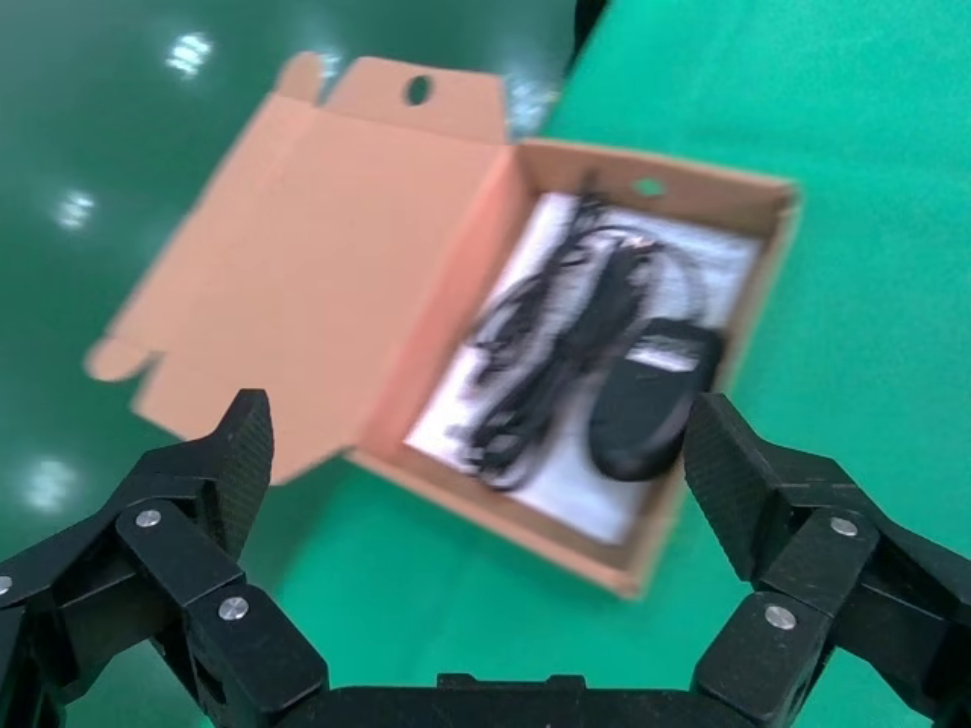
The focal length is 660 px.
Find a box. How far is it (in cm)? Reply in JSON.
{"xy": [310, 294], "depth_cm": 44.5}
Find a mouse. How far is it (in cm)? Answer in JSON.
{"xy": [662, 372], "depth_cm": 37.0}
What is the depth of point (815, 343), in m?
0.36
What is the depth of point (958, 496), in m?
0.31
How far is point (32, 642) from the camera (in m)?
0.09
